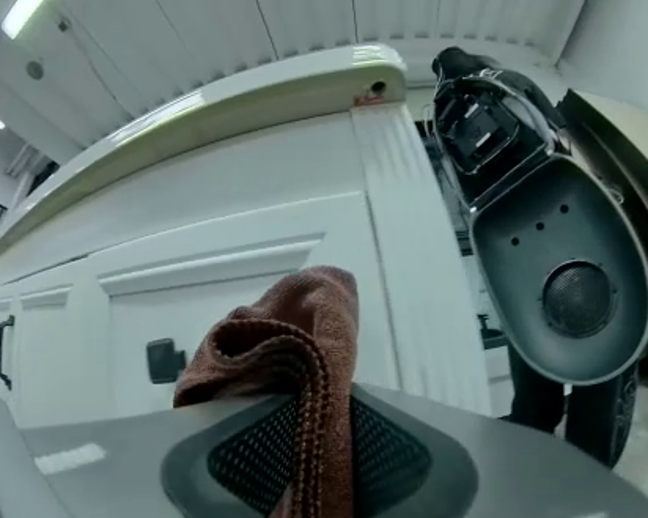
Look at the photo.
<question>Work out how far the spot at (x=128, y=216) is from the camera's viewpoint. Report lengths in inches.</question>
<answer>8.2 in</answer>
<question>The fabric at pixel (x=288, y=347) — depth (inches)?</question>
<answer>3.5 in</answer>
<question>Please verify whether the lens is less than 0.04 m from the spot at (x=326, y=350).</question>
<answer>Nope</answer>
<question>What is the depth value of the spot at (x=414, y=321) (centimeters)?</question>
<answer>12.9 cm</answer>
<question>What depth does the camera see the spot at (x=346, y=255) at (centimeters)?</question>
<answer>14.9 cm</answer>
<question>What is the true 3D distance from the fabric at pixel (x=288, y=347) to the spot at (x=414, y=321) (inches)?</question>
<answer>3.0 in</answer>
